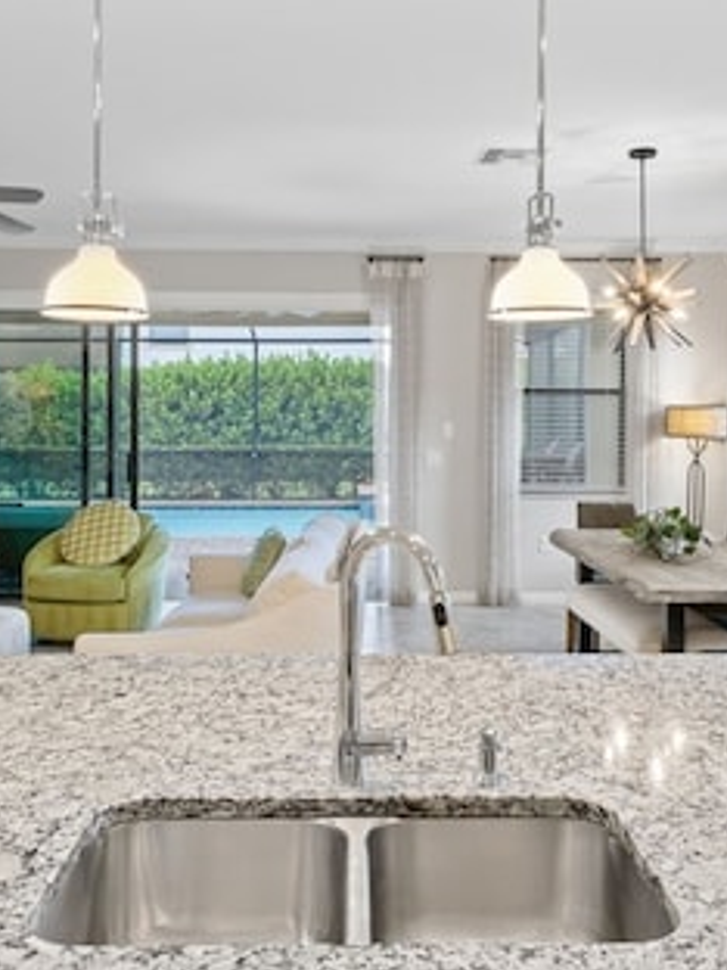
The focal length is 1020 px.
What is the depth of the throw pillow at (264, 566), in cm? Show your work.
Edges: (281, 531), (239, 594)
Physical size ≈ 40.2 cm
Size in pixels = √((281 - 239)² + (594 - 531)²) = 76 px
Depth = focal length × physical size / size in pixels = 1020 × 40.2 / 76 = 539.5 cm
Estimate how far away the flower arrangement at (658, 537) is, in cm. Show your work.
Edges: (624, 533), (704, 534)
Physical size ≈ 36.0 cm
Size in pixels = √((704 - 624)² + (534 - 533)²) = 80 px
Depth = focal length × physical size / size in pixels = 1020 × 36.0 / 80 = 459.0 cm
